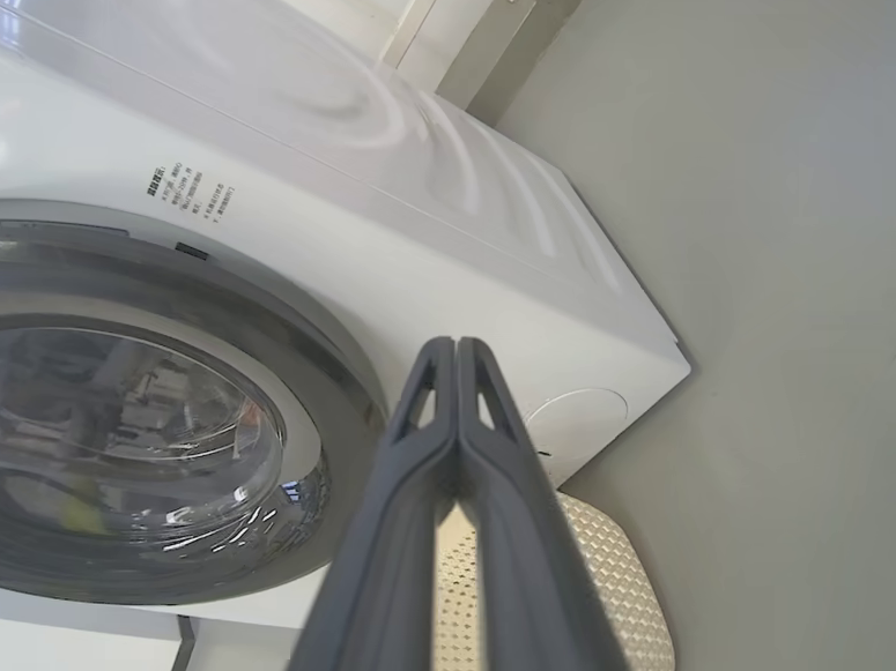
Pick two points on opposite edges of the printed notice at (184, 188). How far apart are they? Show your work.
Real span ≈ 4.8 cm
Opposite edges: (150, 174), (228, 206)
Apparent span = sqrt((228 - 150)^2 + (206 - 174)^2) = 84 px
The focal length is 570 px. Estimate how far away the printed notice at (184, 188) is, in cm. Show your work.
Distance from the camera = focal length * real span / apparent span = 570 * 4.8 / 84 = 32.6 cm
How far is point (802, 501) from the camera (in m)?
0.391
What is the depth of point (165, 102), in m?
0.336
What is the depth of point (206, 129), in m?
0.341
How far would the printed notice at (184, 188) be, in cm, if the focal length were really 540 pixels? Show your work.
Distance from the camera = focal length * real span / apparent span = 540 * 4.8 / 84 = 30.9 cm
